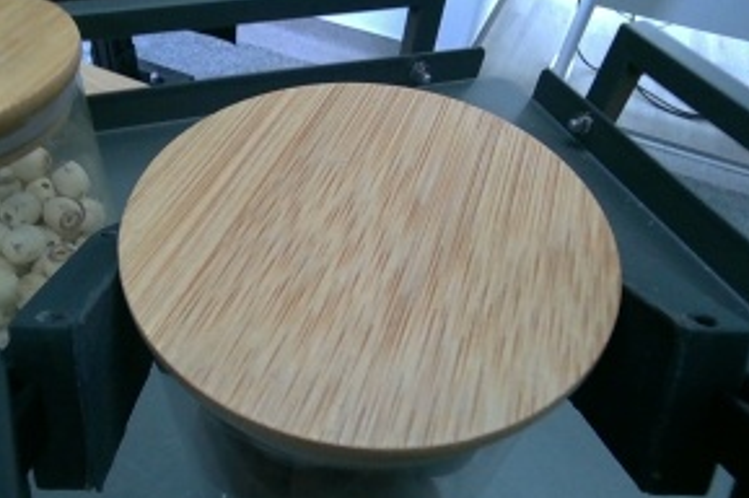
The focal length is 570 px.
Tell me if the bamboo lid @ <369, 260> would slide into a 20 millimetres opening without touching the sides.
no
From the camera, how far is the bamboo lid @ <369, 260>?
60 millimetres
